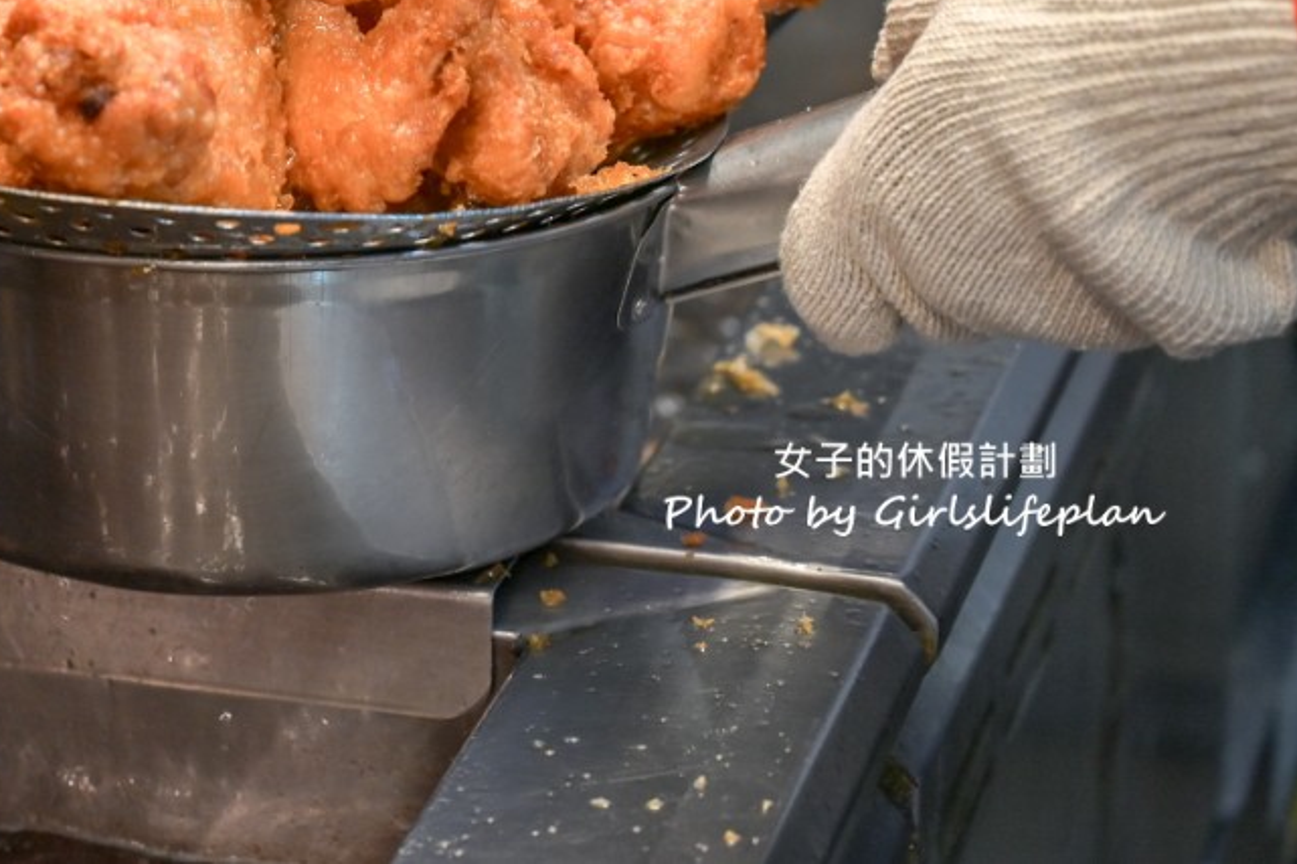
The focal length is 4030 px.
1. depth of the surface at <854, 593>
1.02 metres.
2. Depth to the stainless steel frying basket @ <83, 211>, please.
0.92 metres.
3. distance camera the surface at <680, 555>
1.04 metres.
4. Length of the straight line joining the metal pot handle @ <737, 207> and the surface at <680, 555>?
0.09 metres.
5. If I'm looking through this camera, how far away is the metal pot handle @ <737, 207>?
1.01 metres.
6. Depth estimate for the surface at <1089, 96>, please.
0.92 metres.
